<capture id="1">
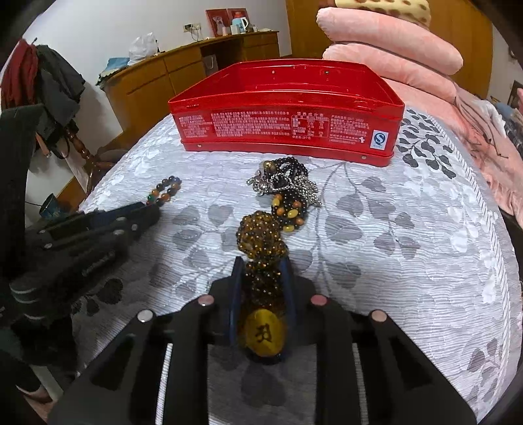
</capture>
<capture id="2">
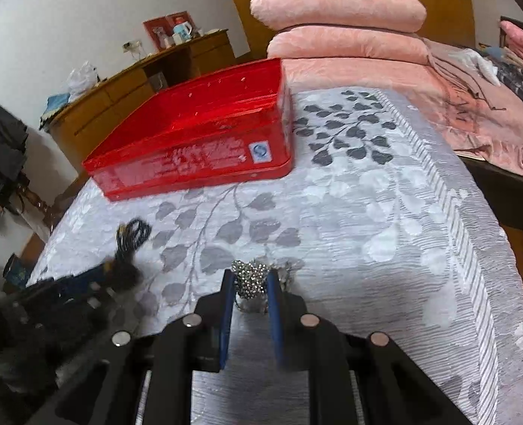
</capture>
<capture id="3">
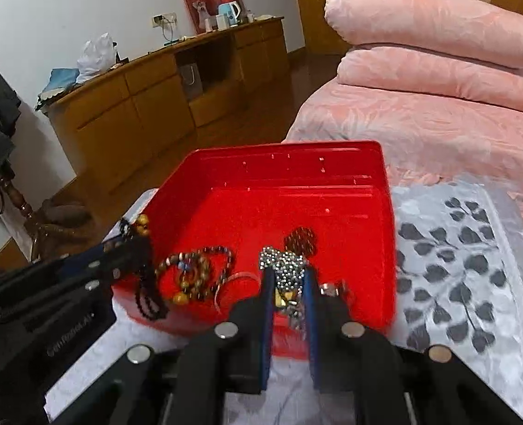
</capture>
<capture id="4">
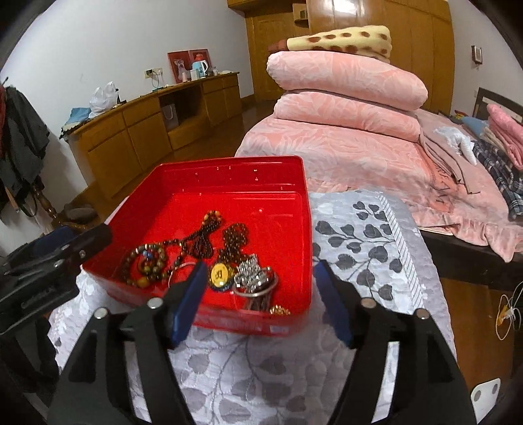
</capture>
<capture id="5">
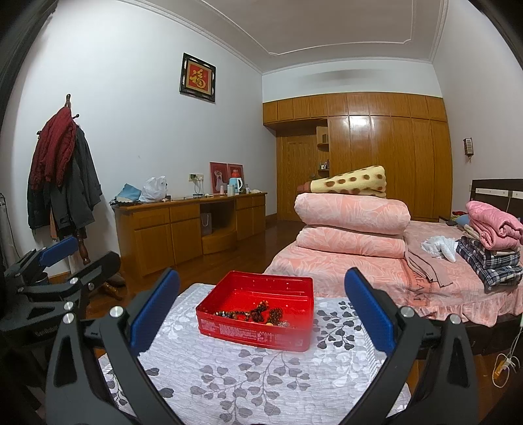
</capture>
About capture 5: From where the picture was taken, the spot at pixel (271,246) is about 2532 mm away.
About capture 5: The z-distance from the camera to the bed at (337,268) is 873 mm.
